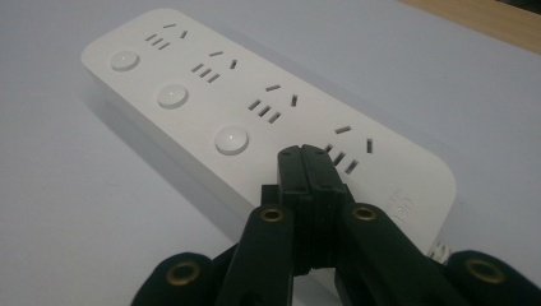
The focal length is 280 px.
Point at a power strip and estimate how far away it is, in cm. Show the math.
Location: (222, 107)
Edge pixels: (227, 203), (297, 78)
Size in pixels = sqrt((297 - 227)^2 + (203 - 78)^2) = 143 px
True size: about 7.1 cm
Distance from the camera = focal length * true size / size in pixels = 280 * 7.1 / 143 = 13.9 cm
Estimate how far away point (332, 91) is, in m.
0.18
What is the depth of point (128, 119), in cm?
17.1
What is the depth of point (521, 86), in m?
0.18
